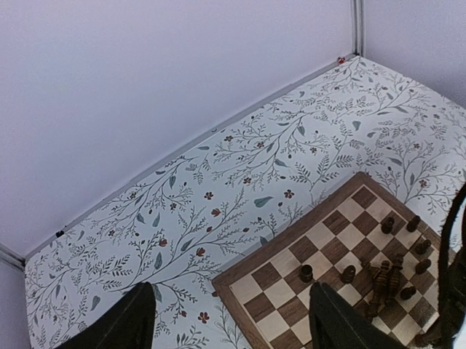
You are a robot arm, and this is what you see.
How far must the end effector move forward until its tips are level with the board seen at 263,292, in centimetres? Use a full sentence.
Ignoring sideways offset, the board seen at 263,292 is ahead of the fingertips along the approach axis by 13.3 cm.
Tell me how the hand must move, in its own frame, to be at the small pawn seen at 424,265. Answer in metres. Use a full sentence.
In the end effector's own frame, reaching the small pawn seen at 424,265 takes a move of 0.239 m to the right, 0.115 m down and 0.094 m forward.
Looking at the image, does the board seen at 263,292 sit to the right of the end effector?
Yes
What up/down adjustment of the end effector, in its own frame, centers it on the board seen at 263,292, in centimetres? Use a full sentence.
In the tool frame, the vertical correction needed to align with the board seen at 263,292 is 17.8 cm down.
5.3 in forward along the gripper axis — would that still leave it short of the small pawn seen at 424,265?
No
